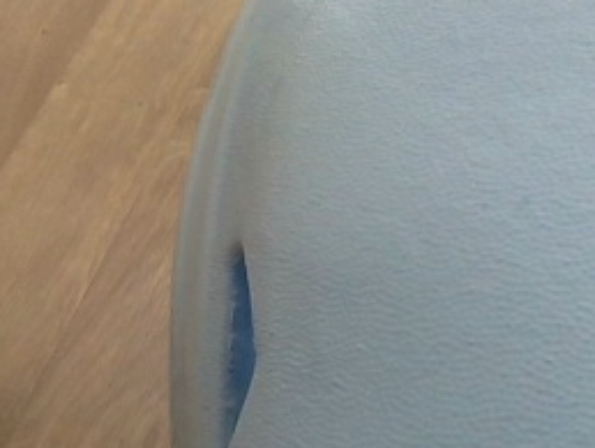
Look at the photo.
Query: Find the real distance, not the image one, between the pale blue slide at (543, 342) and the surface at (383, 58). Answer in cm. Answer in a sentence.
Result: The segment joining the pale blue slide at (543, 342) and the surface at (383, 58) has a length of 3.3 centimeters.
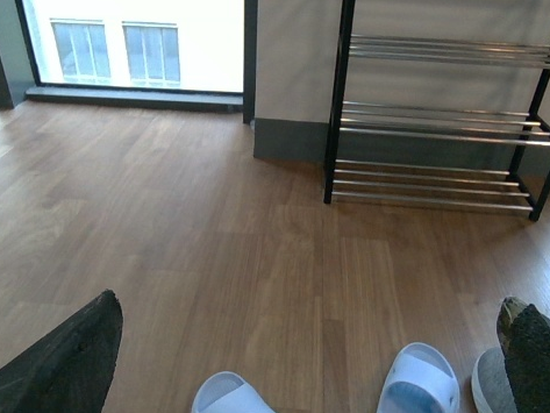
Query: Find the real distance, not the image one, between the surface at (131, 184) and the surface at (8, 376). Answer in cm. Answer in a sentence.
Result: The segment joining the surface at (131, 184) and the surface at (8, 376) has a length of 114.4 centimeters.
